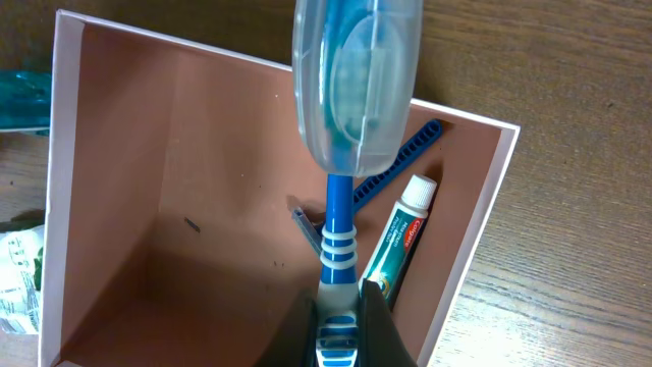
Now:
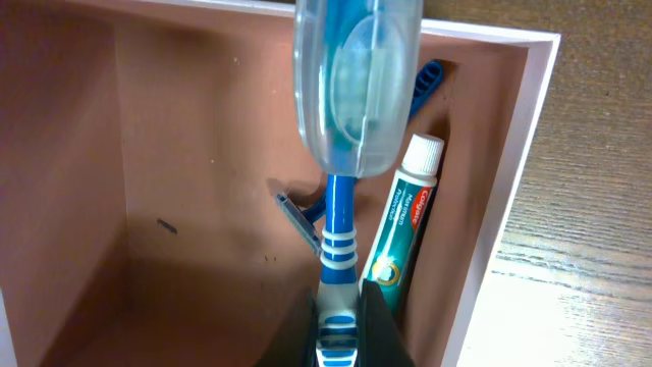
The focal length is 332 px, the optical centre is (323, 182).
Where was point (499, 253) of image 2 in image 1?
[472, 280]
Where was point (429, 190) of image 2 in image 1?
[421, 220]
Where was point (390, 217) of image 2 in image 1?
[387, 239]
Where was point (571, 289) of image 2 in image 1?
[528, 318]
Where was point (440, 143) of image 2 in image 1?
[433, 184]
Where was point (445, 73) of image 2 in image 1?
[443, 130]
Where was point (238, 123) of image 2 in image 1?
[270, 147]
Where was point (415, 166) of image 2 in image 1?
[411, 200]
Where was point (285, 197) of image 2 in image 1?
[301, 212]
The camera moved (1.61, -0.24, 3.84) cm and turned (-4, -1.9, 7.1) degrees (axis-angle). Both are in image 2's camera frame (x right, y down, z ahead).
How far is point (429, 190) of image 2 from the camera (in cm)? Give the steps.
In image 1: (421, 220)
Lens distortion: small
Corrected for the turn = (421, 220) rotated by (4, 1.9, -7.1) degrees = (435, 184)
Disparity in x = 435 - 429 = 6 px, too small to triangulate
Estimated depth: about 16.6 cm
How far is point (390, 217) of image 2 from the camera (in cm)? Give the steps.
In image 1: (387, 239)
Lens distortion: small
Corrected for the turn = (387, 239) rotated by (4, 1.9, -7.1) degrees = (403, 207)
Disparity in x = 403 - 390 = 13 px
Pixels from centre = 403 - 323 = 80 px
Depth = (focal length * move right - pixels from centre * move ahead) / disparity = (332 * 1.61 - 80 * 3.84) / 13 = (534.52 - 307.2) / 13 = 227.32 / 13 = 17.5 cm
